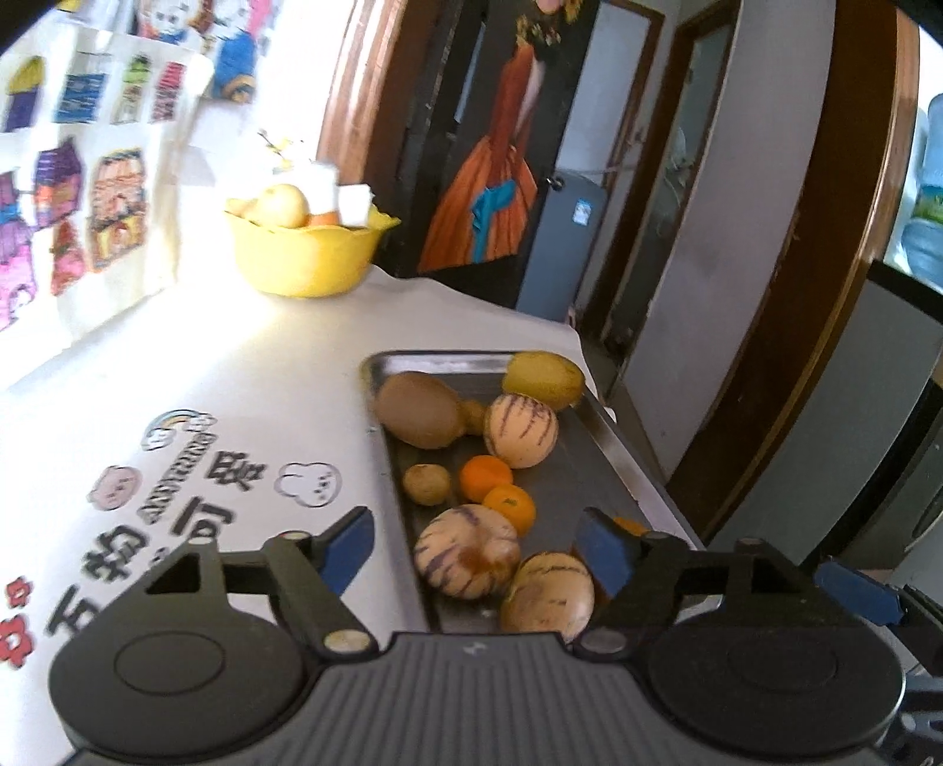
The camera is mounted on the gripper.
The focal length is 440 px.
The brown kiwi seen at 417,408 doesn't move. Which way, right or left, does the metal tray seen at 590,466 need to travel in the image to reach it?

Left

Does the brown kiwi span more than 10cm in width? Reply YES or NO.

NO

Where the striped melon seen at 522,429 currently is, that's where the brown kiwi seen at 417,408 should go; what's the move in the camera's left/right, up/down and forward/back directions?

7.0cm to the right / 1.4cm down / 0.2cm back

